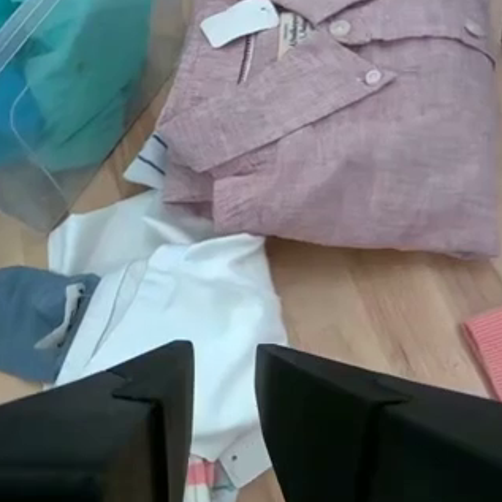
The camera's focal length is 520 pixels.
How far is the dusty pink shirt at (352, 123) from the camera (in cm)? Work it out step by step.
Actual span ≈ 19.9 cm
Edge pixels: (157, 123), (494, 123)
Span in the image = 494 - 157 = 337 px
Distance = focal length × actual span / span in the image = 520 × 19.9 / 337 = 30.7 cm
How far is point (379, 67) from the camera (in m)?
0.31
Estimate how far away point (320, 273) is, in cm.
33.0
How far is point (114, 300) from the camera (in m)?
0.32
